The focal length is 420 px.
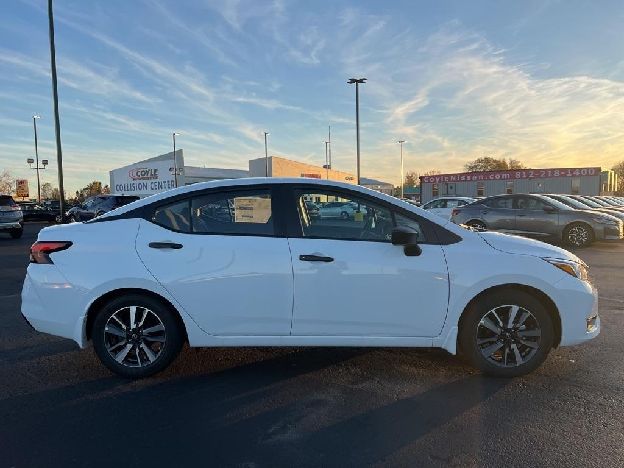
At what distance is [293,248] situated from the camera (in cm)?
334

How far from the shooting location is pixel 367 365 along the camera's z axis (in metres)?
3.77

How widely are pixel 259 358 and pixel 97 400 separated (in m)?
1.38

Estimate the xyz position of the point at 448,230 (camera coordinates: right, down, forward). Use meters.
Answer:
(1.11, -0.03, 3.43)

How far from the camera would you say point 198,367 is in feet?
12.4

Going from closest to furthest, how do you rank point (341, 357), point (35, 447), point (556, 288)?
1. point (35, 447)
2. point (556, 288)
3. point (341, 357)

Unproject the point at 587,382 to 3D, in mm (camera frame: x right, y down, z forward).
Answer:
(2208, 1188, 3375)

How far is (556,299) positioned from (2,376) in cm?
464

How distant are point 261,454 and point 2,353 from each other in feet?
10.6

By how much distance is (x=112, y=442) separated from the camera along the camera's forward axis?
8.64 feet

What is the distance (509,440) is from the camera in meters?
2.60

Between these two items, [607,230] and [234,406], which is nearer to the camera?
[234,406]

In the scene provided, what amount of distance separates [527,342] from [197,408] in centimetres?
262

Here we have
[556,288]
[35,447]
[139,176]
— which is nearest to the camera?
[35,447]

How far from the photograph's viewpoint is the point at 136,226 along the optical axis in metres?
3.51

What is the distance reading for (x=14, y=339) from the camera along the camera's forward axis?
180 inches

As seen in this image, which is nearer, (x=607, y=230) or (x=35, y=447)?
(x=35, y=447)

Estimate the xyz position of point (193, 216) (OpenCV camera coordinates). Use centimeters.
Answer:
(-100, -15, 354)

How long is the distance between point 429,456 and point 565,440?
0.88m

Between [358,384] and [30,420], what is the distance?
7.74 feet

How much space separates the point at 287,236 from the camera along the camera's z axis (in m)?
3.39

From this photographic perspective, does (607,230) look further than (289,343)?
Yes

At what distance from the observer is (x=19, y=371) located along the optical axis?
3.71 metres
